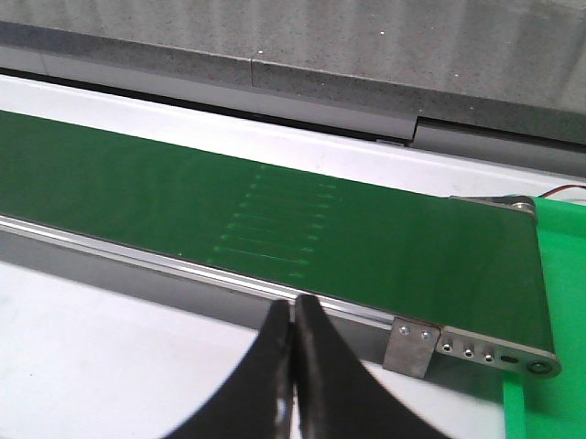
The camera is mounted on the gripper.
If I'm looking through this camera, how far away is pixel (x=44, y=153)? No need to be exact. about 0.48 metres
Along the viewing direction, how far away is pixel (x=309, y=390)? No need to be exact. about 0.08 metres
Please report the distance between the lens and pixel (x=534, y=248). No need to be exact. about 0.39 metres
Farther one, pixel (x=516, y=228) or pixel (x=64, y=401)? pixel (x=516, y=228)
